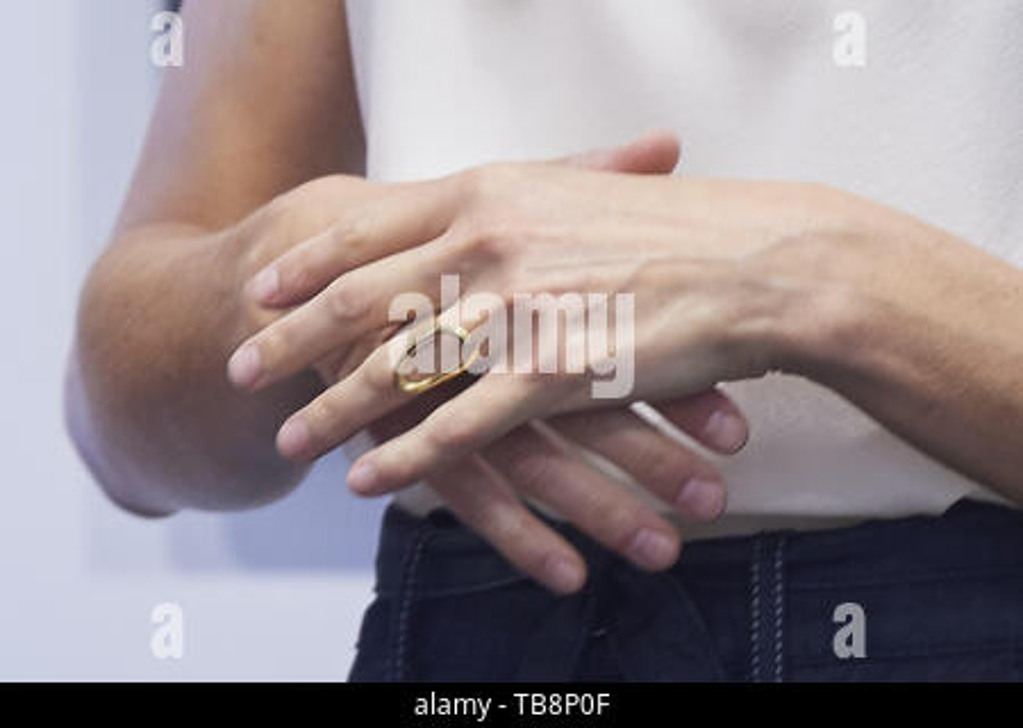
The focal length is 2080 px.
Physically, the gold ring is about 2.7 centimetres in length.
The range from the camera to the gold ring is 63.8 centimetres.
